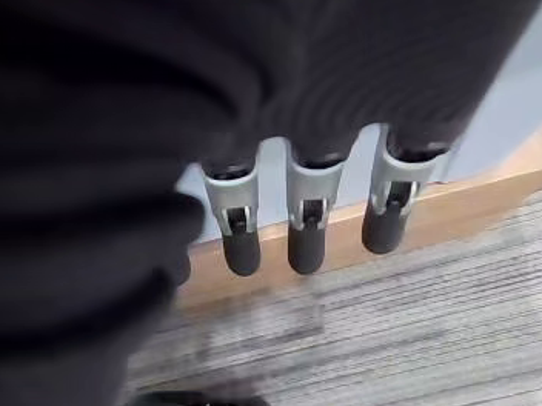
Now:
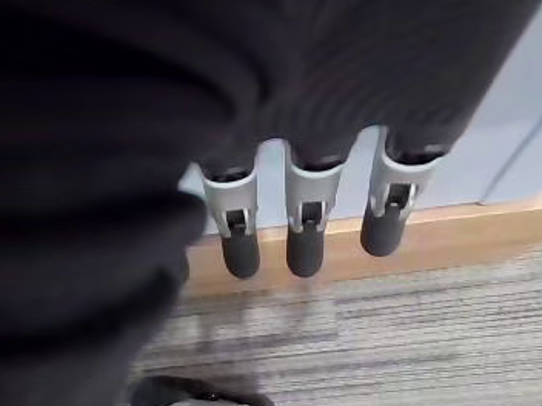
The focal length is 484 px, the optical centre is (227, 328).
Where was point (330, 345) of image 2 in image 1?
[318, 338]
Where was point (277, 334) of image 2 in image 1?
[268, 334]
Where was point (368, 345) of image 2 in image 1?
[355, 333]
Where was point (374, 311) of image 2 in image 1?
[356, 299]
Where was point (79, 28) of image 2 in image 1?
on the gripper
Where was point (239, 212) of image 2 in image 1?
on the gripper
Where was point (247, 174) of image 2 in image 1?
on the gripper
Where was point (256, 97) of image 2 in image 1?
on the gripper
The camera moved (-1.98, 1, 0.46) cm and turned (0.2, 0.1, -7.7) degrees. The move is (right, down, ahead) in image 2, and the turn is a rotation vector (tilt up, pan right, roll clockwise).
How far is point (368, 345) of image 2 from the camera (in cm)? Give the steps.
In image 1: (355, 333)
Lens distortion: small
Corrected for the turn = (355, 333) rotated by (-0.2, -0.1, 7.7) degrees = (352, 352)
Parallax in x = 352 − 368 = -16 px
Pixels from centre = 352 − 227 = 125 px
Depth = (focal length × move right − pixels from centre × move ahead) / parallax = (484 × (-1.98) − 125 × 0.46) / (-16) = (-958.32 − 57.5) / (-16) = -1015.82 / (-16) = 63.5 cm
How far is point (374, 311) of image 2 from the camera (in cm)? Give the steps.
In image 1: (356, 299)
Lens distortion: small
Corrected for the turn = (356, 299) rotated by (-0.2, -0.1, 7.7) degrees = (358, 318)
Parallax in x = 358 − 374 = -16 px
Pixels from centre = 358 − 227 = 131 px
Depth = (focal length × move right − pixels from centre × move ahead) / parallax = (484 × (-1.98) − 131 × 0.46) / (-16) = (-958.32 − 60.26) / (-16) = -1018.58 / (-16) = 63.7 cm
